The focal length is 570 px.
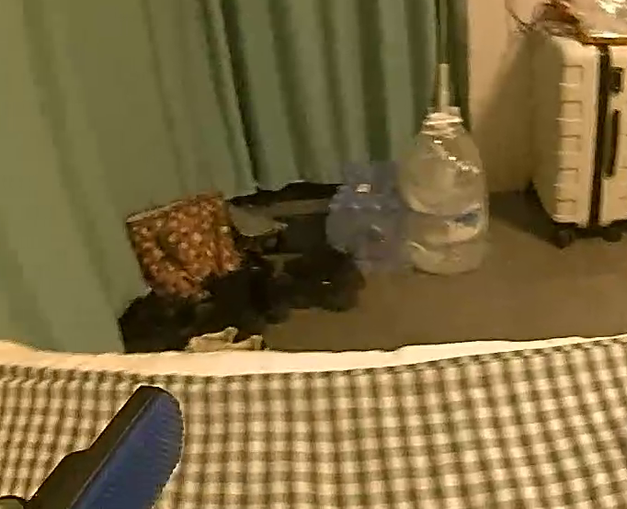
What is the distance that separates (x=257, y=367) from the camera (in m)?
0.521

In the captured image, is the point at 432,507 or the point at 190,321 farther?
the point at 190,321

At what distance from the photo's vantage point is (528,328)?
4.491 ft

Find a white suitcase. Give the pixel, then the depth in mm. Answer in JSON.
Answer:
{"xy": [587, 136], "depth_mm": 1449}

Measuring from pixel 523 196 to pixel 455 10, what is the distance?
27.79 inches

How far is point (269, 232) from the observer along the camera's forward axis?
1.860 metres

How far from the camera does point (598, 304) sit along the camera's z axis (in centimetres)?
138.9

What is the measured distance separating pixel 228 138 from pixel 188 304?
30.03 inches

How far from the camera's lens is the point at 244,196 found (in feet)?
7.203

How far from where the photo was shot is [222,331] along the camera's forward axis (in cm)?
143.0

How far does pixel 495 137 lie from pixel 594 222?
49.6cm

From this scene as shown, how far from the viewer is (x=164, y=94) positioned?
5.491 feet

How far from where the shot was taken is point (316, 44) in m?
1.896

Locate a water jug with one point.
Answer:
(445, 191)

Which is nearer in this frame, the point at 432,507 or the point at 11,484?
the point at 432,507

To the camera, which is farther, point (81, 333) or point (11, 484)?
point (81, 333)

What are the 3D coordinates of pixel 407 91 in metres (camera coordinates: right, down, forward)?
(0.324, -0.577, 1.930)

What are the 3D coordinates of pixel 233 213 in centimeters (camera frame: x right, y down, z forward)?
(-27.2, -13.6, 191.6)

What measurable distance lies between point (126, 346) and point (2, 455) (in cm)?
94.6
